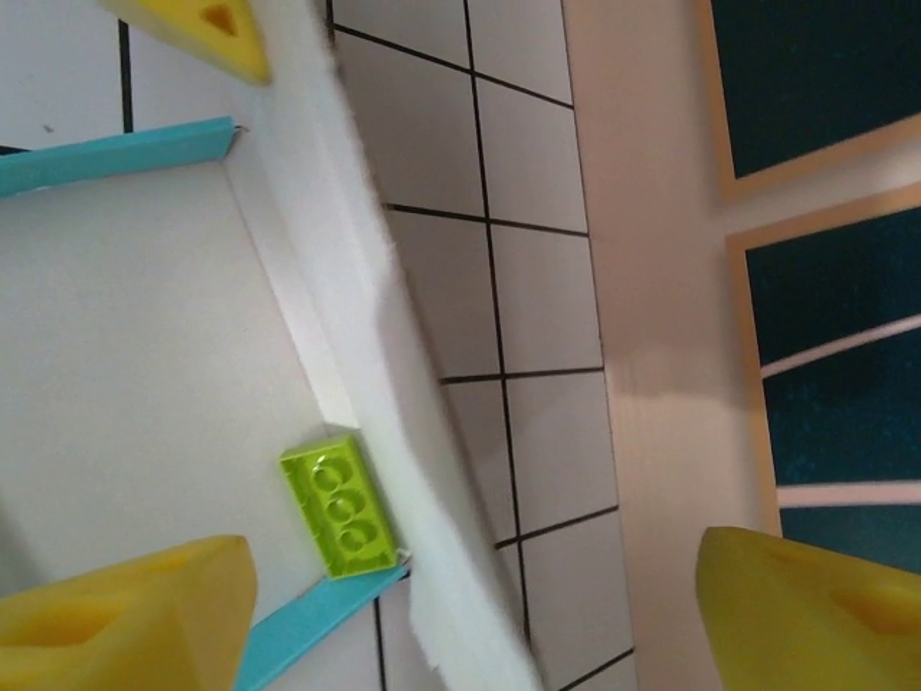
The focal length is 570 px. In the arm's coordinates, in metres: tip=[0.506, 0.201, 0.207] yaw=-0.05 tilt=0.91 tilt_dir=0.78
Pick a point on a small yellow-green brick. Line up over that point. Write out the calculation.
Small yellow-green brick: at (341, 507)
Spot straight below the gripper: (175, 496)
Gap right in the image ≈ 0.063 m
Gap up in the image ≈ -0.007 m
Image right, in the arm's axes = (cos(yaw), sin(yaw)) = (cos(-0.05), sin(-0.05)) = (0.999, -0.050)
Image up, in the arm's axes = (-sin(yaw), cos(yaw)) = (0.050, 0.999)
Move = gap right × image right + gap up × image up = 0.063 × (0.999, -0.050) + (-0.007) × (0.050, 0.999) = (0.063, -0.010) m
New position = tip + move = (0.506, 0.201) + (0.063, -0.010) = (0.569, 0.191) m
Length of the move = √(0.063² + (-0.010)²) = 0.064 m
Lined up before moving (within 0.02 m)? 0.064 ≥ 0.02, so no
